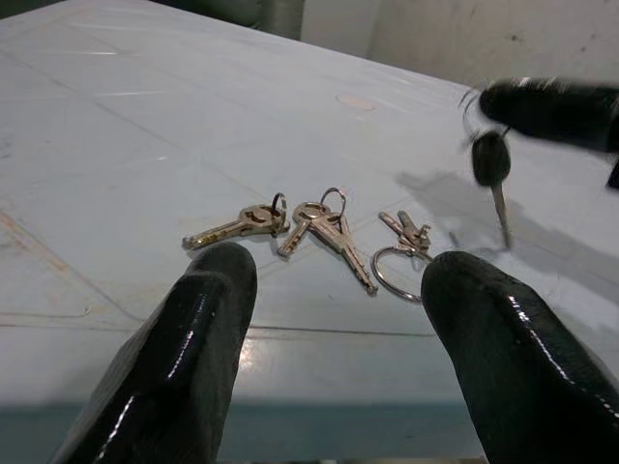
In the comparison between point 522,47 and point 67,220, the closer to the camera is point 67,220.
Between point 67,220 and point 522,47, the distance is 101.3 cm.
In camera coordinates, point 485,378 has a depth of 7.6 cm.
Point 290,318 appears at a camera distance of 16.1 cm.
